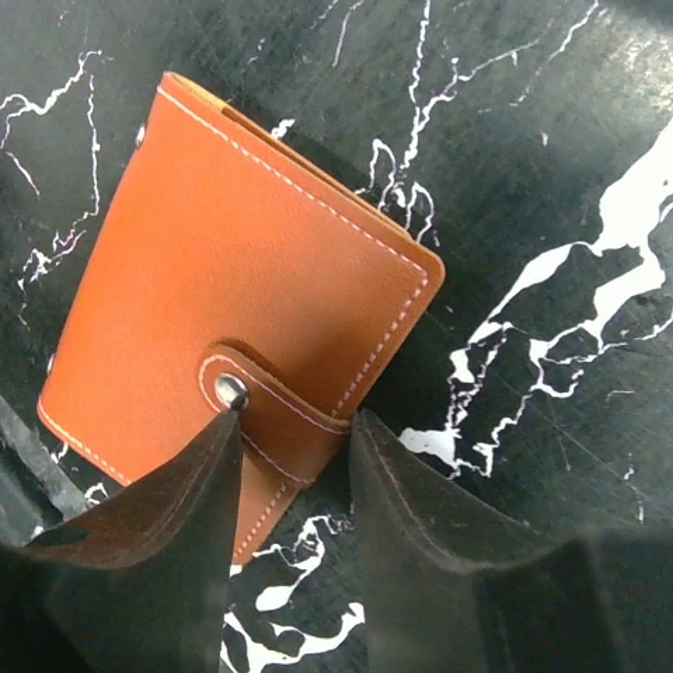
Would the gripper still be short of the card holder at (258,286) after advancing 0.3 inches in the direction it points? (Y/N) Y
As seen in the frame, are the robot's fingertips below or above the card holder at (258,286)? below
